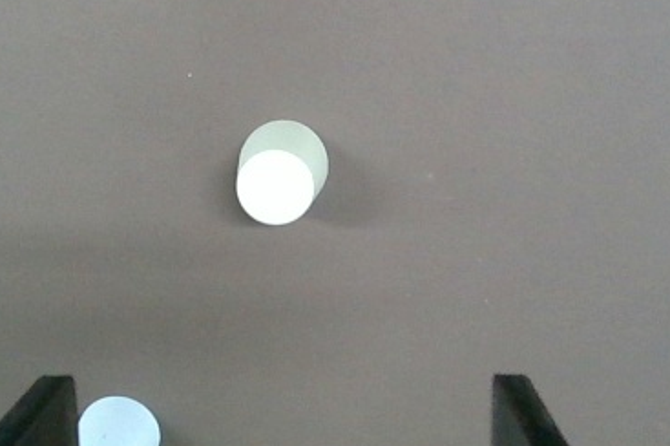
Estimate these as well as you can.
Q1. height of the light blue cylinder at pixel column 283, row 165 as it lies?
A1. approx. 8.8 cm

